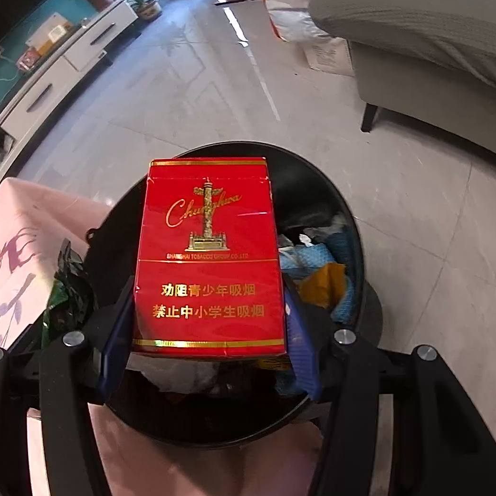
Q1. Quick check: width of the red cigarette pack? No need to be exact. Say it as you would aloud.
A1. fifty-four millimetres

